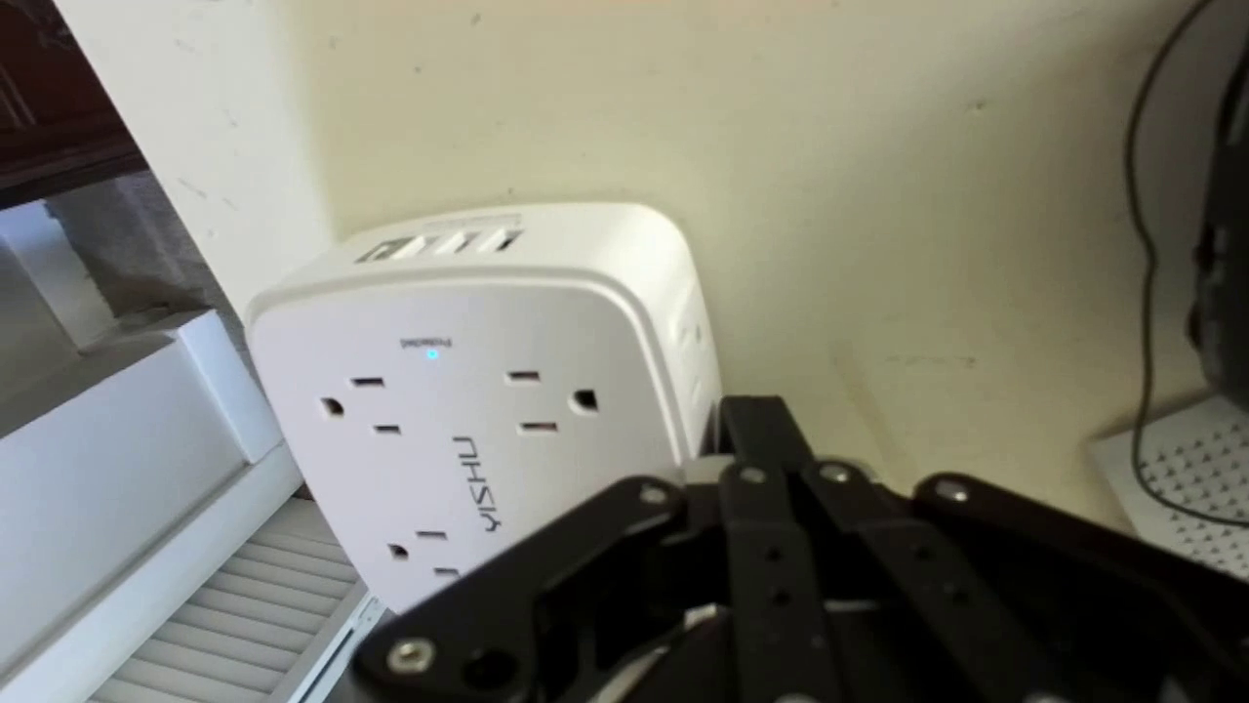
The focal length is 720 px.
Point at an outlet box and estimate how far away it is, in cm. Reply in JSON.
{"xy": [483, 348], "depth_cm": 14.7}
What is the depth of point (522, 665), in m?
0.086
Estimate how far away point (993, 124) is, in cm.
13.9
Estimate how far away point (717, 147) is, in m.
0.155
